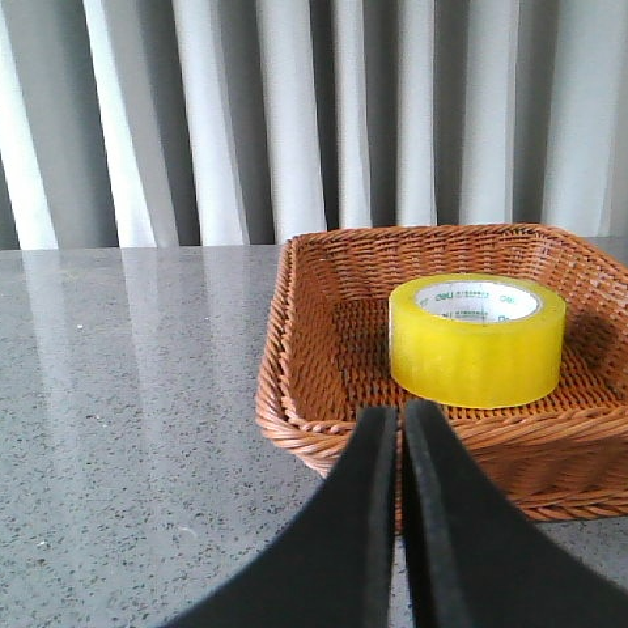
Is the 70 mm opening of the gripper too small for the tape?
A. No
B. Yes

B. Yes

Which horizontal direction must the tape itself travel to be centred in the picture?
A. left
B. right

A. left

